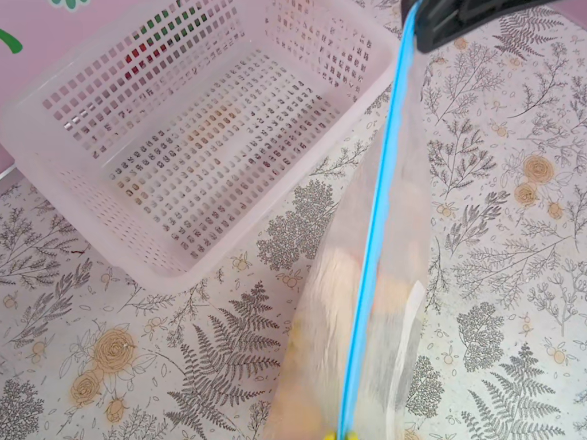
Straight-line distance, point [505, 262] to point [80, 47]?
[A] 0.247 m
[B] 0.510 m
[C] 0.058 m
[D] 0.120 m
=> B
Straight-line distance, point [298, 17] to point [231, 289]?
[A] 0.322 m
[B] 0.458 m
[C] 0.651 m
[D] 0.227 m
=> A
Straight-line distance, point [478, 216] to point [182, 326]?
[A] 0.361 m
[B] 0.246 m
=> A
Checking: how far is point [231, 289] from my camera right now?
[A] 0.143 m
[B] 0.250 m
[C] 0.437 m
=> C
